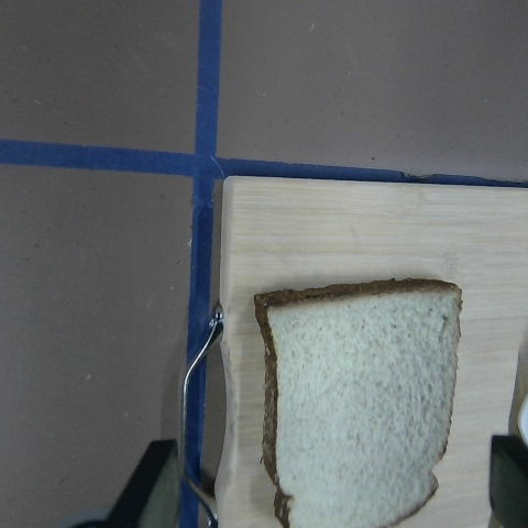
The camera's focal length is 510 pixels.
For the fingertips to meet the bread at 362,354, what sideways, vertical and forward/back shift is required? Reply in plain English. 22 mm to the right, 3 mm up and 93 mm forward, relative to the hand.
How would you describe where the wooden cutting board at 294,233 is, relative to the fingers, on all three gripper axes? Reply in plain English. Approximately 11 mm to the left, 63 mm up and 90 mm forward.
